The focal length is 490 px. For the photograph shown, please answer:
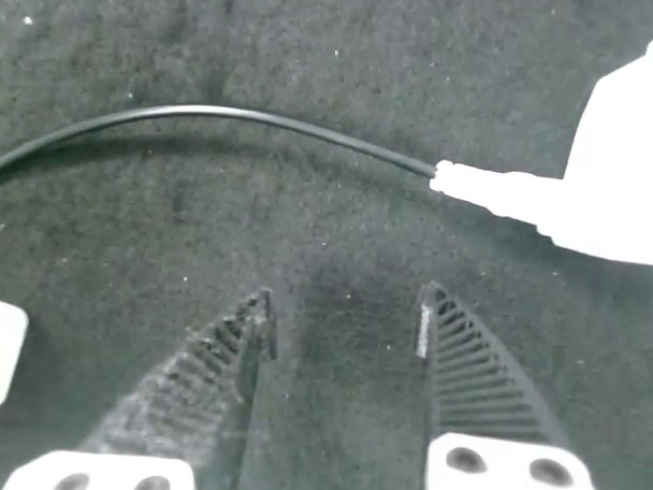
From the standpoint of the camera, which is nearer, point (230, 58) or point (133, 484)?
point (133, 484)

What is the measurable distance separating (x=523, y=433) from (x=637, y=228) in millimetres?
60

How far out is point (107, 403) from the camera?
0.455 feet

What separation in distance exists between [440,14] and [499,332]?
0.090 meters

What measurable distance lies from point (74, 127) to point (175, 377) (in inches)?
3.23

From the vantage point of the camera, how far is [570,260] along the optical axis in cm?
13.9

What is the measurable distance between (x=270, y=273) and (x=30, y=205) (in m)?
0.070

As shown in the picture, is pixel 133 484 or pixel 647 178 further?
pixel 647 178

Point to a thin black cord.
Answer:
(218,111)

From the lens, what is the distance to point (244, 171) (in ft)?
0.449

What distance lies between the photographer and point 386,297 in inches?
5.44

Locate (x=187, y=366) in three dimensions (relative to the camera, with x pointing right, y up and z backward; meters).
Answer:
(-0.026, -0.023, -0.092)

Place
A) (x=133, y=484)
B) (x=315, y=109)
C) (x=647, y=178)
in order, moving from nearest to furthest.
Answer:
1. (x=133, y=484)
2. (x=647, y=178)
3. (x=315, y=109)

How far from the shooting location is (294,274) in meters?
0.138

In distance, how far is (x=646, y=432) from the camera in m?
0.140

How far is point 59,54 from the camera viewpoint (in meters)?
0.135

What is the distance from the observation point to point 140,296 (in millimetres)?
138

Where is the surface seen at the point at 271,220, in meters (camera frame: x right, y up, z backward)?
(-0.016, 0.007, -0.137)
